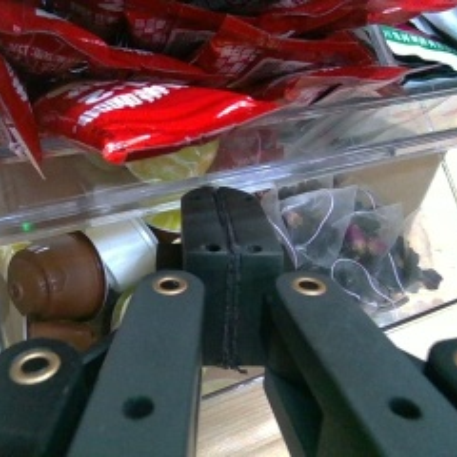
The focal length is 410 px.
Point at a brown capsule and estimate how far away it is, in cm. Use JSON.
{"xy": [56, 278], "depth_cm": 19.5}
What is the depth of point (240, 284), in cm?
8.5
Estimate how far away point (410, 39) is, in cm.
15.0
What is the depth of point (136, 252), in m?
0.207
